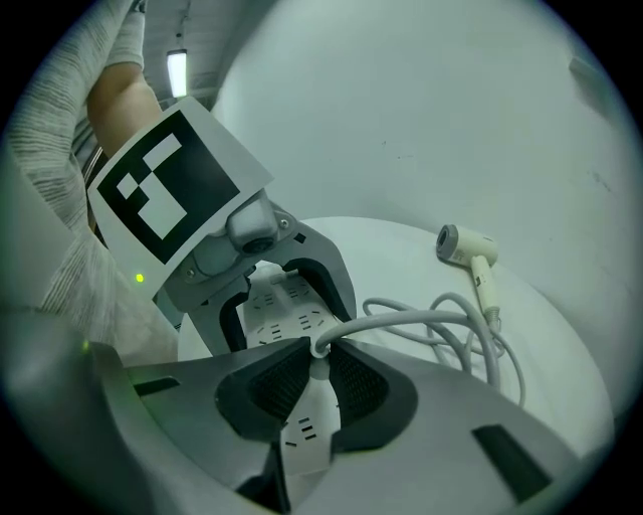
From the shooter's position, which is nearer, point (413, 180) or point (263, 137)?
point (413, 180)

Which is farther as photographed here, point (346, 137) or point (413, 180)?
point (346, 137)

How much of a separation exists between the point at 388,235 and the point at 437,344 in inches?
10.09

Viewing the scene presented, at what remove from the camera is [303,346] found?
7.7 cm

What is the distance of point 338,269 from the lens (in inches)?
5.47

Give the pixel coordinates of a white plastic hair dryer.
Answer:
[468, 245]

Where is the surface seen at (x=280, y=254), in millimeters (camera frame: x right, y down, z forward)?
(-33, -3, 119)

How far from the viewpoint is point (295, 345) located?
0.244ft

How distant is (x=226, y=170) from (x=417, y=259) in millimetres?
317

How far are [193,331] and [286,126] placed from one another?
932mm

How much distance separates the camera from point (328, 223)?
15.48 inches

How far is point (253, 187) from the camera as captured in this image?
0.079 meters

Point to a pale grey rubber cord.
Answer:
(442, 327)

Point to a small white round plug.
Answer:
[318, 354]

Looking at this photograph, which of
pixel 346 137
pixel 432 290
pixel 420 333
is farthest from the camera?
pixel 346 137

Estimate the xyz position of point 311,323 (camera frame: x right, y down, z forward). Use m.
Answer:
(-0.010, 0.062, 0.140)

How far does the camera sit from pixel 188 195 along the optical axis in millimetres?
63

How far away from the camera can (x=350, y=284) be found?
14.5 centimetres

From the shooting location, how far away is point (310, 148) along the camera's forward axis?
592 millimetres

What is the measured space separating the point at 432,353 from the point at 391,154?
486 millimetres
